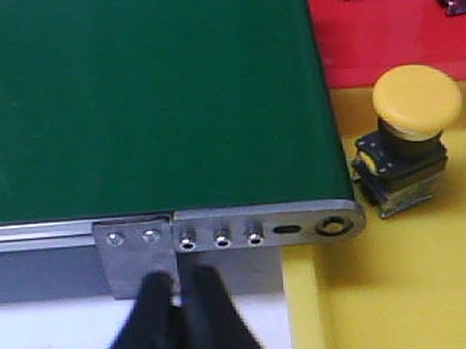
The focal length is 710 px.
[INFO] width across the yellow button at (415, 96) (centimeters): 3.5
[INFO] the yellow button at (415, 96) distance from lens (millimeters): 314
